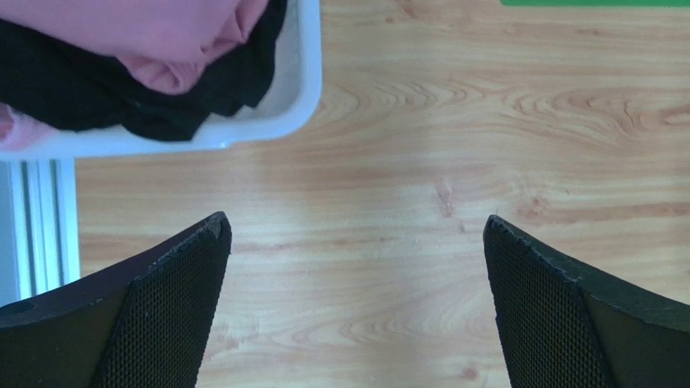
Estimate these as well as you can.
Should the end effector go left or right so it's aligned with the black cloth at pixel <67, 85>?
left
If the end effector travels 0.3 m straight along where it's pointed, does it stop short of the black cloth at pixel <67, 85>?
no
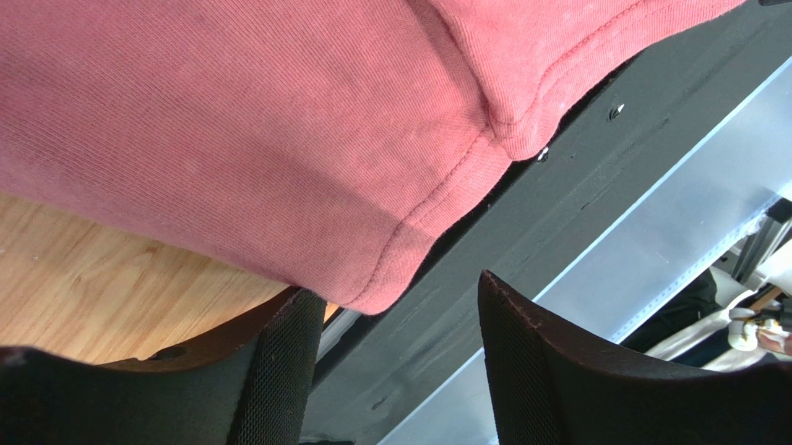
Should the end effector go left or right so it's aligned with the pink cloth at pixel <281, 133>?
left
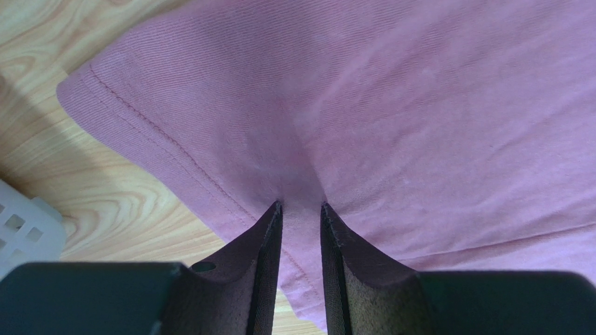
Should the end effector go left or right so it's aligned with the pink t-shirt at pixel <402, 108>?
right
